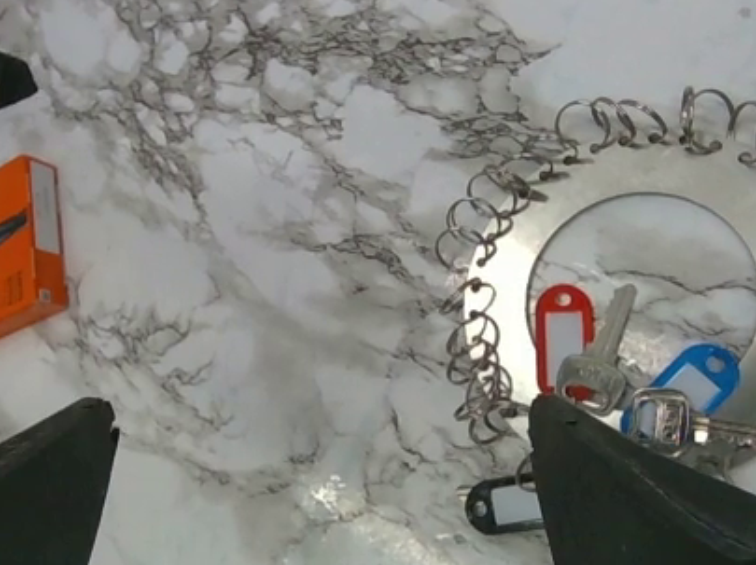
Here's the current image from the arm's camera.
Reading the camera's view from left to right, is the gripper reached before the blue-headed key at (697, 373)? yes
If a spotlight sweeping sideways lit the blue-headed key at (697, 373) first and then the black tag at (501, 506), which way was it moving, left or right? left
